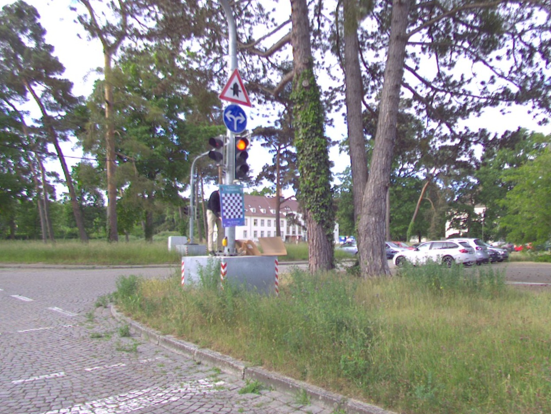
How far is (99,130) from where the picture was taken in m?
29.2

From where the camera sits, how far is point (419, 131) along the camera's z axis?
16709 mm

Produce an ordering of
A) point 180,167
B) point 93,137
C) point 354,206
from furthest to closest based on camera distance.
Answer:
point 180,167 > point 93,137 > point 354,206

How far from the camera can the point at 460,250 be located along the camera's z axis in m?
21.9

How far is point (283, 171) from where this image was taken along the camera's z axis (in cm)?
4414

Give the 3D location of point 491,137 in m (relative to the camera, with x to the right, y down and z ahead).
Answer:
(7.50, -2.35, 14.76)

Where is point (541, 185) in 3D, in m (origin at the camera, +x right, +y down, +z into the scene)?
(17.67, -1.43, 27.76)

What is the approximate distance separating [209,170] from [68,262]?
5011 centimetres

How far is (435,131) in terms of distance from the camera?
14392 millimetres

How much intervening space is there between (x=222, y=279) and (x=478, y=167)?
12277 millimetres

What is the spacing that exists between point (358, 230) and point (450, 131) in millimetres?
5594

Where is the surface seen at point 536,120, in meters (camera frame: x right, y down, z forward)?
(7.95, -2.56, 12.83)

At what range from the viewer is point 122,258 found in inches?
1076

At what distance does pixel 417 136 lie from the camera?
16510 mm

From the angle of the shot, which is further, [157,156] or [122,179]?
[157,156]

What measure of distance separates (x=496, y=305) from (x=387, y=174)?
16.4ft

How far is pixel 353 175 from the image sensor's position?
12.0 m

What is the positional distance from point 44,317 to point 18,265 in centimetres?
2129

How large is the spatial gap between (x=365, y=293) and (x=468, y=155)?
9.28m

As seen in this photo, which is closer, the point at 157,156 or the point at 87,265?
the point at 87,265

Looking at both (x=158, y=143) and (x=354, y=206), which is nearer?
(x=354, y=206)

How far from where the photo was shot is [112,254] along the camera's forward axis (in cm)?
2746

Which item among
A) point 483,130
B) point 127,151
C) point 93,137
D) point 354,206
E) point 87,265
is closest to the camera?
point 354,206
